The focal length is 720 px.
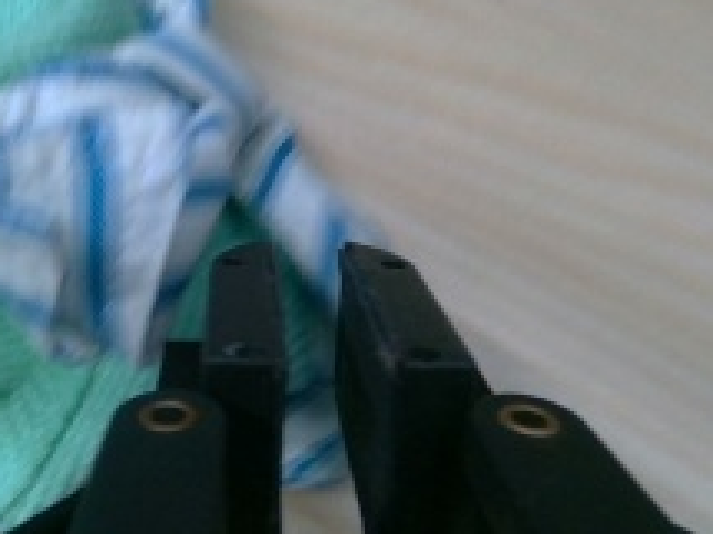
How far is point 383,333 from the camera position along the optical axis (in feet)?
0.264

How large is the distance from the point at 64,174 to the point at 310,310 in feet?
0.158

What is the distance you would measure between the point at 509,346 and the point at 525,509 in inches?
3.36

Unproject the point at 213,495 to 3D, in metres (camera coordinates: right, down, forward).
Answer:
(-0.012, 0.019, 0.058)

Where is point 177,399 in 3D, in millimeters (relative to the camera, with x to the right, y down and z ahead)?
(-18, 13, 70)

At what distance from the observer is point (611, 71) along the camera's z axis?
0.179 metres

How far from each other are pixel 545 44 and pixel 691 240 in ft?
0.186

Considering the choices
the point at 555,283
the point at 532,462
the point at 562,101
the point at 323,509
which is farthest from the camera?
the point at 562,101

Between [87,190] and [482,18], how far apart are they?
122mm

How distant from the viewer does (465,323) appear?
0.145m

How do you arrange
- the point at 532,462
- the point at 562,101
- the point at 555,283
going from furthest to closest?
the point at 562,101
the point at 555,283
the point at 532,462

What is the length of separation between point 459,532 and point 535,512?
0.018 m

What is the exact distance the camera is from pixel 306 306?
0.124 meters

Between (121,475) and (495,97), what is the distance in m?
0.136

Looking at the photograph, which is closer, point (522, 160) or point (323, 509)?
point (323, 509)

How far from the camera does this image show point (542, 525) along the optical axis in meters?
0.058

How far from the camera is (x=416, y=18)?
180mm

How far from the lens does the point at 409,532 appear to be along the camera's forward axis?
0.077m

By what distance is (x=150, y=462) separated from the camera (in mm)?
61

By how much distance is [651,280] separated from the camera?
0.507ft

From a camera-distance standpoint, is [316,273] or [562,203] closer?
[316,273]

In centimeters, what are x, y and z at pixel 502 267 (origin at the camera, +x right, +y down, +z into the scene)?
(2.8, 0.0, 15.2)
